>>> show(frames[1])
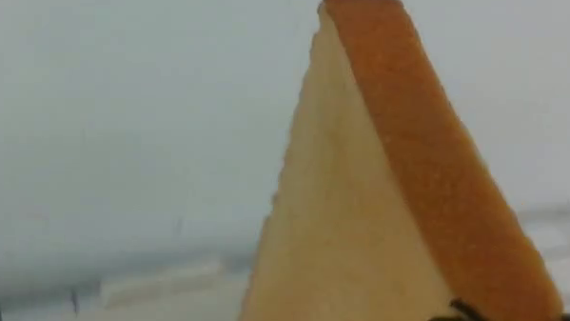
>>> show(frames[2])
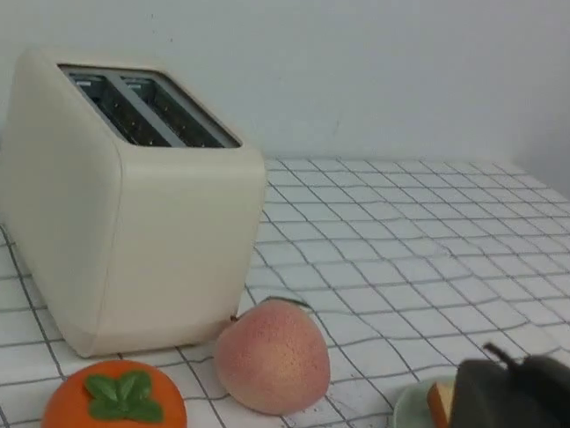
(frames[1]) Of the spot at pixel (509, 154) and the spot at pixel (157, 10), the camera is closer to the spot at pixel (157, 10).
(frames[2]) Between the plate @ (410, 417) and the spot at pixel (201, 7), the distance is 18.1 inches.
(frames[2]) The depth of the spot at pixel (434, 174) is 45.4 inches.
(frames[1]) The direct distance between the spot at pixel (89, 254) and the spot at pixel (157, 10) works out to 6.6 inches.
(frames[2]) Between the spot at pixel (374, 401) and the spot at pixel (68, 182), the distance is 11.6 inches.
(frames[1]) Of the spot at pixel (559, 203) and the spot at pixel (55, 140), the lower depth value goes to the spot at pixel (55, 140).
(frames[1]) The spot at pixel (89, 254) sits 19.5 inches from the camera.
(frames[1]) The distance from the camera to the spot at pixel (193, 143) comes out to 18.3 inches.
